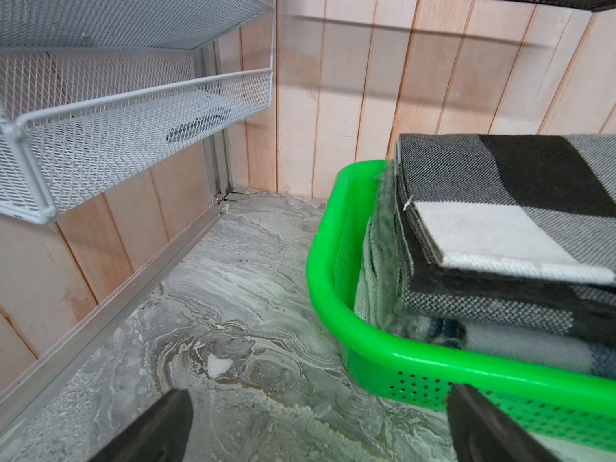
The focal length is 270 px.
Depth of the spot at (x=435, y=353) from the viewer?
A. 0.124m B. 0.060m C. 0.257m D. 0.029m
A. 0.124m
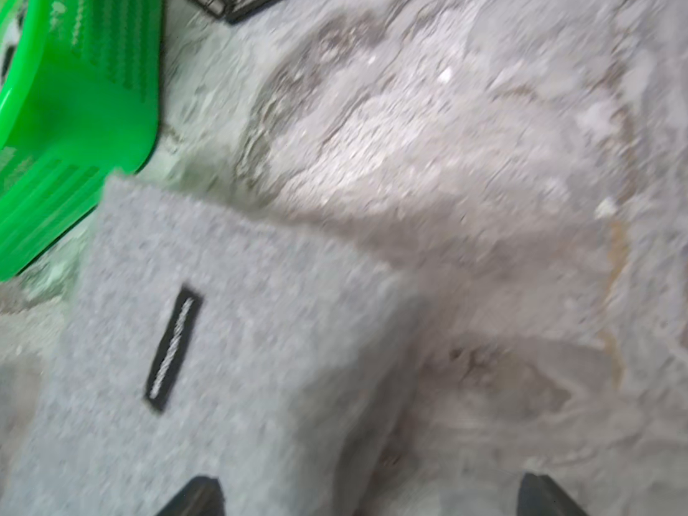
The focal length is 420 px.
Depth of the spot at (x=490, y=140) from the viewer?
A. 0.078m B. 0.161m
B. 0.161m
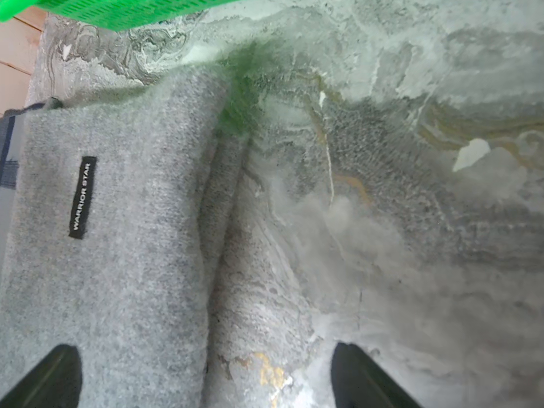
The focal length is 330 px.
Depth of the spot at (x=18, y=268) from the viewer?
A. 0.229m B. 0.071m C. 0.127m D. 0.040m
A. 0.229m
